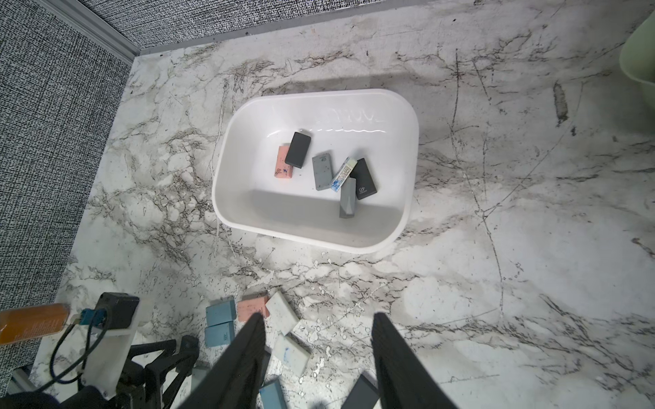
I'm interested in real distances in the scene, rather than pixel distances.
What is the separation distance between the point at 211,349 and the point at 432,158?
0.39 meters

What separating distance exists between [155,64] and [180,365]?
0.60 metres

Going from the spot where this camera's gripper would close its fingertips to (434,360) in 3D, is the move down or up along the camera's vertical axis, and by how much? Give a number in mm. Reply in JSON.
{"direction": "down", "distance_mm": 105}

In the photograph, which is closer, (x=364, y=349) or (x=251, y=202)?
(x=364, y=349)

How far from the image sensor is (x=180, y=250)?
39.3cm

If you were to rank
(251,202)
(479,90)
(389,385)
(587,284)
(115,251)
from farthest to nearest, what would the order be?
1. (115,251)
2. (251,202)
3. (479,90)
4. (587,284)
5. (389,385)

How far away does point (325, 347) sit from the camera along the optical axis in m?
0.28

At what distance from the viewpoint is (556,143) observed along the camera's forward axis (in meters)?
0.24

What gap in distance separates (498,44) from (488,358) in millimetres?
326

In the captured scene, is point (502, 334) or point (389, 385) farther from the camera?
point (502, 334)

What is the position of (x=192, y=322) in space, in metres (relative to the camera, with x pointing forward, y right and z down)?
(0.354, -0.195, 0.179)

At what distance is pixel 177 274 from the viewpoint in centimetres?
38.5

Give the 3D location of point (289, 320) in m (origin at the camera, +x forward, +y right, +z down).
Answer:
(0.289, -0.037, 0.144)

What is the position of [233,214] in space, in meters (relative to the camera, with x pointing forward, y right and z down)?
(0.306, -0.114, 0.020)

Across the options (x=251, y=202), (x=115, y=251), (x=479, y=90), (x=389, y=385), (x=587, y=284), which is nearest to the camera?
(x=389, y=385)

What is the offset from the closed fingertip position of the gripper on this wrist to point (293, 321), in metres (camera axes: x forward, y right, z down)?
(0.192, -0.032, 0.093)

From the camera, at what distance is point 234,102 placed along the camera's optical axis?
422mm

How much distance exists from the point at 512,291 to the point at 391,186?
15.3 centimetres

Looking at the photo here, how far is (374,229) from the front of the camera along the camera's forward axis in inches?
10.91

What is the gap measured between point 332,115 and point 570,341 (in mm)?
317

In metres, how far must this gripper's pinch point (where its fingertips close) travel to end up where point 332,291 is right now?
0.20

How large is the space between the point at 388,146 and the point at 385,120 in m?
0.03

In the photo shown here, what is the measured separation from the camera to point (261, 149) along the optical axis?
367 mm

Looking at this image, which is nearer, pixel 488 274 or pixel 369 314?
pixel 488 274

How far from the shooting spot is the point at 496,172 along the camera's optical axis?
249 mm

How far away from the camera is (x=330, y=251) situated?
11.77 inches

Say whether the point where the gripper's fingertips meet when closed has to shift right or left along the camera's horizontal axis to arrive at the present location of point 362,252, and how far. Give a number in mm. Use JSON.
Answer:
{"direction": "right", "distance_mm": 41}
